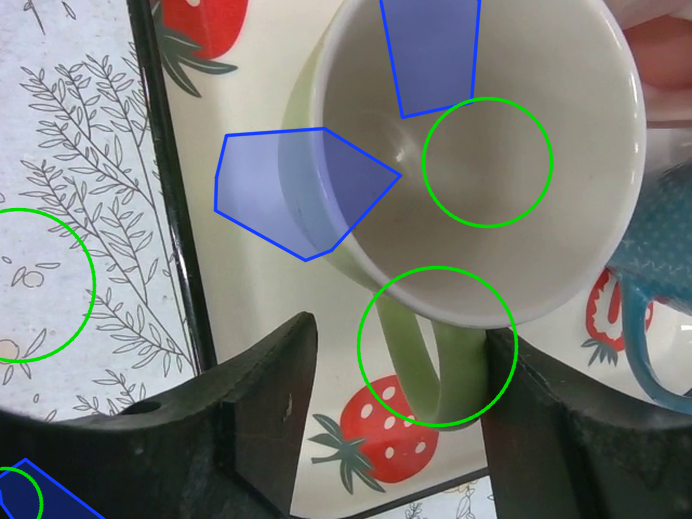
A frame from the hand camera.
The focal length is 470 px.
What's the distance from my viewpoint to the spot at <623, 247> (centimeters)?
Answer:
20.1 centimetres
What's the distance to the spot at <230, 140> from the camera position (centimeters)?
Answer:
18.0 centimetres
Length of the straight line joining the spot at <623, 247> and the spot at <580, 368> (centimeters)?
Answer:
6.9 centimetres
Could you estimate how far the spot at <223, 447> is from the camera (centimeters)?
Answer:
7.3 centimetres
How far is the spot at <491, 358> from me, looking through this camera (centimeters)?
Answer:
11.2 centimetres
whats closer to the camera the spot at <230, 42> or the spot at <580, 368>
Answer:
The spot at <230, 42>
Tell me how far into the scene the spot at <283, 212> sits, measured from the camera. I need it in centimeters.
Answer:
18.8 centimetres
